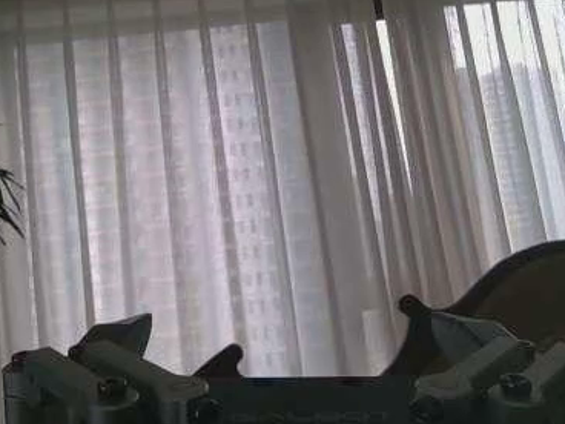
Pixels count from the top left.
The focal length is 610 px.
Under 4 feet from the camera, point (430, 284)? Format: JSON
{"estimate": false}
Find the depth of point (215, 166). Give it in feet. Format: JSON
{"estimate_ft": 7.9}
Report the depth value at point (65, 8). Give it in feet. Format: JSON
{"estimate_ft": 7.9}
What's the distance to point (478, 63) from the camera position? Give it in feet. Format: JSON
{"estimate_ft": 8.5}
Not the pixel distance, the real one: how far is point (467, 220) from point (65, 8)? Give it in feet. Format: JSON
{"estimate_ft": 6.1}
What's the distance to point (467, 220) from the camera position? Give it in feet. Format: JSON
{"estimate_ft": 8.2}
Distance of point (112, 215) from the lens? Give it in feet. Format: JSON
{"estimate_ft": 7.7}
